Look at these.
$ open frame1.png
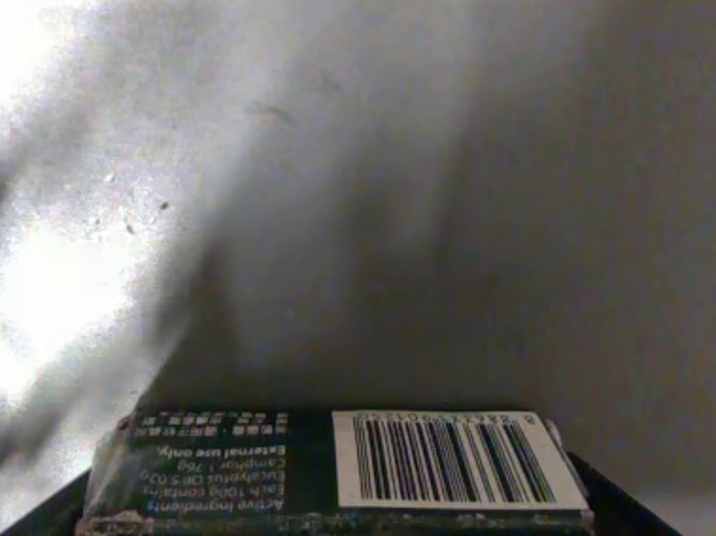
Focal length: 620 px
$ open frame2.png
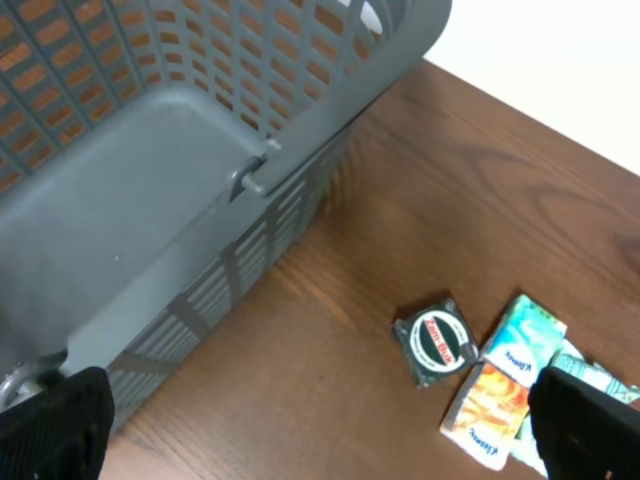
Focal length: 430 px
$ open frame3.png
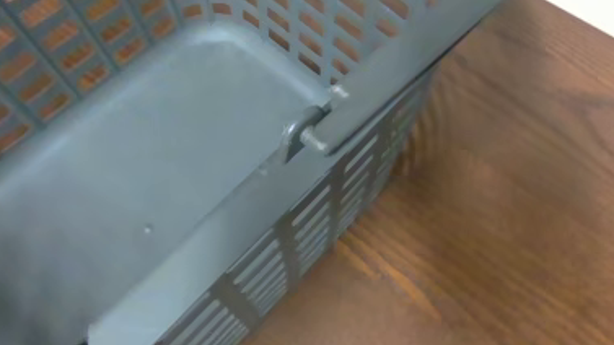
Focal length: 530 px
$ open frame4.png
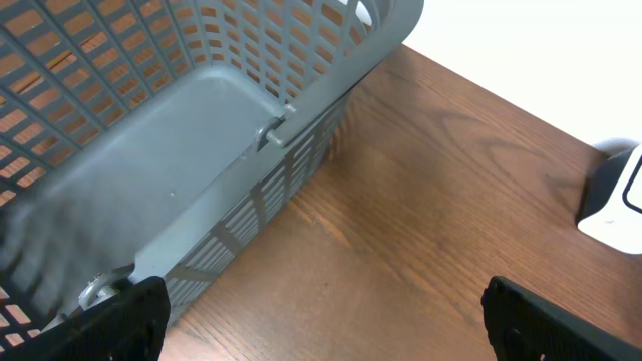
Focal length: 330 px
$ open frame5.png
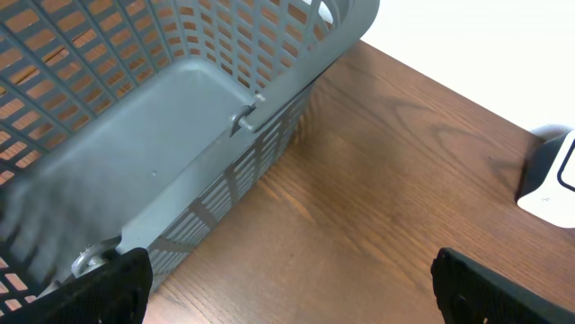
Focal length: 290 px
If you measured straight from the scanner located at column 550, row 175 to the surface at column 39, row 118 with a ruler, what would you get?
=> 67.9 cm.
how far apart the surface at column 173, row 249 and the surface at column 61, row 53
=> 26.5 cm.
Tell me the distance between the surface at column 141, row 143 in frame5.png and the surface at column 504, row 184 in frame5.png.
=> 57.1 cm.
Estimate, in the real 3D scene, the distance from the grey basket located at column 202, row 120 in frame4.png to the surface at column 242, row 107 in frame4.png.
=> 5.8 cm.
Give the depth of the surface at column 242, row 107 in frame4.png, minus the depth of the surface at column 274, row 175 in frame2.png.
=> 30.1 cm.
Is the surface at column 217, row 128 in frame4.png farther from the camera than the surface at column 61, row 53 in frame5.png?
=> Yep.
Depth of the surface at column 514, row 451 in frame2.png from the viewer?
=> 37.4 cm.
